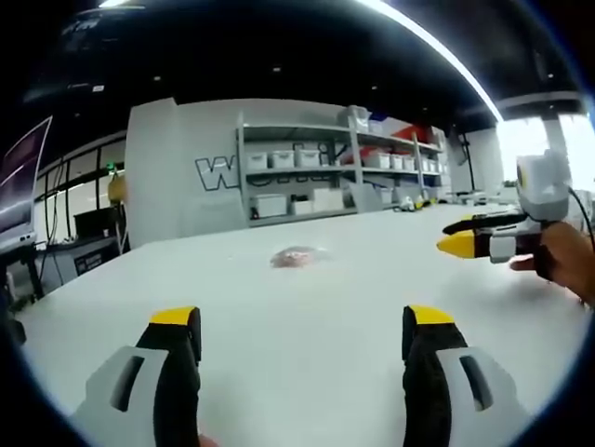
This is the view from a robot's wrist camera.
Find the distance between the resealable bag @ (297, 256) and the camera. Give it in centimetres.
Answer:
Approximately 36.9 centimetres.
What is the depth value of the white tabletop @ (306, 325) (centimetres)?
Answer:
Approximately 17.5 centimetres.
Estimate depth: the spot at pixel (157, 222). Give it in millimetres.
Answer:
Approximately 2286 millimetres.
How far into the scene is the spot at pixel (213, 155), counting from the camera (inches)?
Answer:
Approximately 103.3 inches.
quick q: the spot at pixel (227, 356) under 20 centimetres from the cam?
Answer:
Yes.
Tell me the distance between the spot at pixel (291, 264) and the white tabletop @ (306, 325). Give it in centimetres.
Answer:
Approximately 19.4 centimetres.
